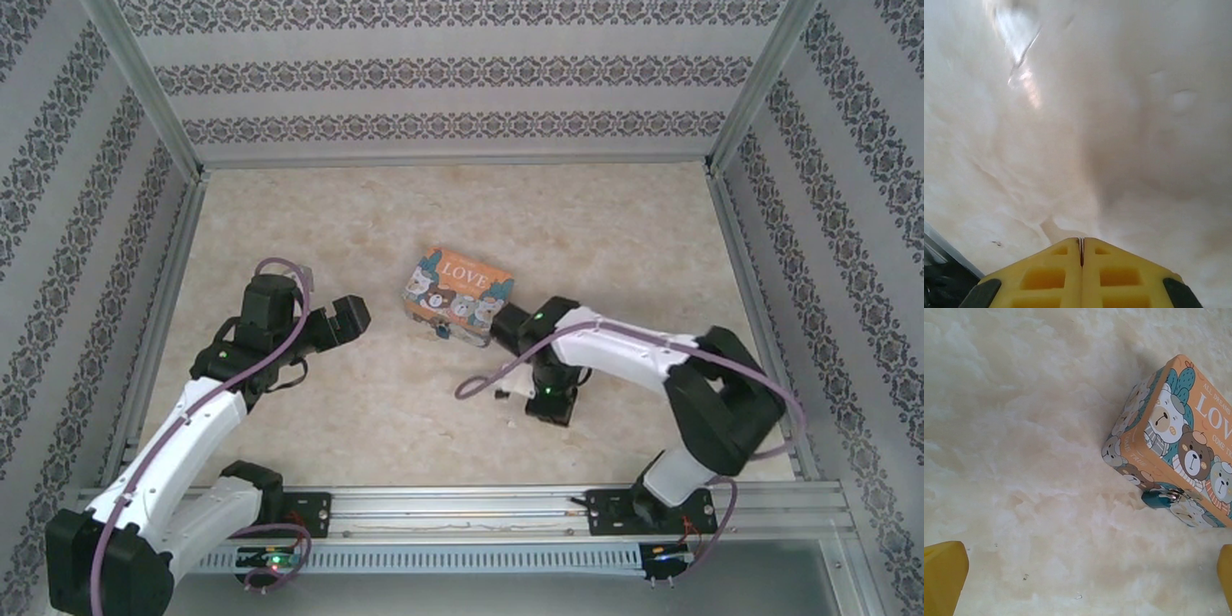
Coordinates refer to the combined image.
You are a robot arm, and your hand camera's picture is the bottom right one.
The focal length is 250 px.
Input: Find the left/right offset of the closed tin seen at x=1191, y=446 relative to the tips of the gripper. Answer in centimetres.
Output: right by 9.7 centimetres
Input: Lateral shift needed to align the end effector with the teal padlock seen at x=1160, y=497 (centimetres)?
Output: right by 7.6 centimetres
